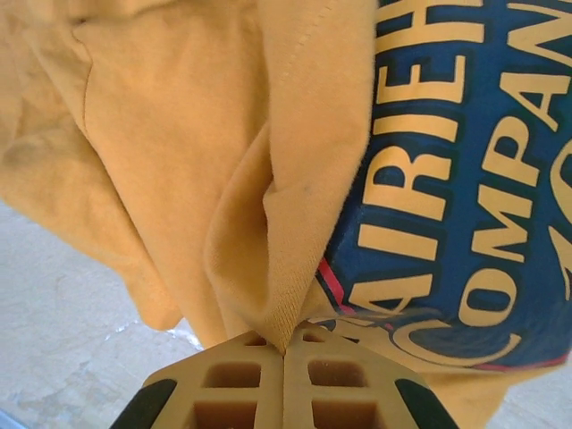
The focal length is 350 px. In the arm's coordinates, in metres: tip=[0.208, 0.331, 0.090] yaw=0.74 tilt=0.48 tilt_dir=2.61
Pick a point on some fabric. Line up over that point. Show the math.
Fabric: at (349, 151)
Spot straight below the gripper: (303, 300)
Error right in the image ≈ 0.016 m
Error up in the image ≈ 0.048 m
Image right, in the arm's axes = (cos(yaw), sin(yaw)) = (cos(0.74), sin(0.74)) = (0.738, 0.674)
Image up, in the arm's axes = (-sin(yaw), cos(yaw)) = (-0.674, 0.738)
Move = error right × image right + error up × image up = 0.016 × (0.738, 0.674) + 0.048 × (-0.674, 0.738) = (-0.021, 0.046) m
Goal = tip + move = (0.208, 0.331) + (-0.021, 0.046) = (0.187, 0.377) m
Distance to move = √((-0.021)² + 0.046²) = 0.051 m
Lined up to begin with (within 0.02 m)? 0.051 ≥ 0.02, so no
